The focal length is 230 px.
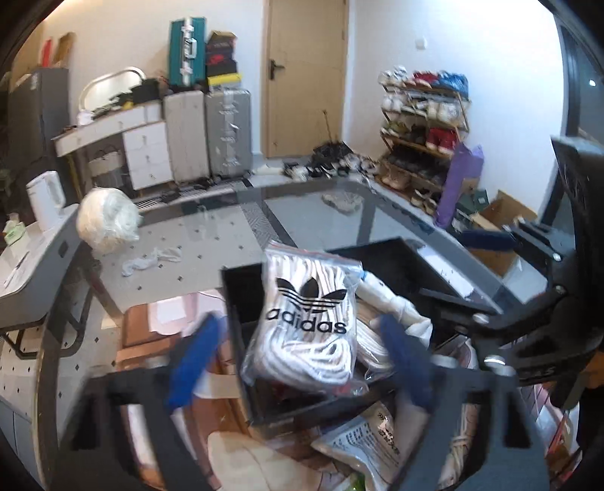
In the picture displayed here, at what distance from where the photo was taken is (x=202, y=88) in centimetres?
130.0

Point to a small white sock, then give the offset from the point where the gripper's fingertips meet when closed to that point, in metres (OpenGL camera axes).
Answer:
(151, 261), offset (-0.221, 0.020, -0.161)

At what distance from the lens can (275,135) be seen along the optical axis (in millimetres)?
2143

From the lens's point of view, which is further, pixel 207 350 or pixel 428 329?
pixel 428 329

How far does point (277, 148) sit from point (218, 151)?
0.830 meters

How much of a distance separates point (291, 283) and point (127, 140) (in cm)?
184.8

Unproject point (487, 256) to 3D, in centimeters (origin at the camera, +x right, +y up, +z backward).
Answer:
(99.4, -2.7, -94.4)

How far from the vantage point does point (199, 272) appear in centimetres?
28.1

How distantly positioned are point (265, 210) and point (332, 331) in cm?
35.0

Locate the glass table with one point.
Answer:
(310, 204)

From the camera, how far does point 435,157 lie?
4.525ft

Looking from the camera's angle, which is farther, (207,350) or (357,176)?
(357,176)

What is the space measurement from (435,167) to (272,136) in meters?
1.577

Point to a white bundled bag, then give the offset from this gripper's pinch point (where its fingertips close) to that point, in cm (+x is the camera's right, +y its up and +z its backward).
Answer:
(108, 221), offset (-30.6, 8.2, -14.1)

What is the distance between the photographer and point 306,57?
1.723m

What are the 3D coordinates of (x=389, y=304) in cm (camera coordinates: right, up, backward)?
(7.4, -4.5, -18.1)

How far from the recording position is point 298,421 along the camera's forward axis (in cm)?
10.4

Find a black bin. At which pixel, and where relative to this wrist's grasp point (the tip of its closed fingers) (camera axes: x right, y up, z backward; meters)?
(393, 261), offset (0.096, 0.024, -0.097)

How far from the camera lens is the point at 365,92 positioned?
1892 millimetres

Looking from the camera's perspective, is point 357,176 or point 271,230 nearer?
point 271,230

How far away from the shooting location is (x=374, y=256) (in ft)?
0.725
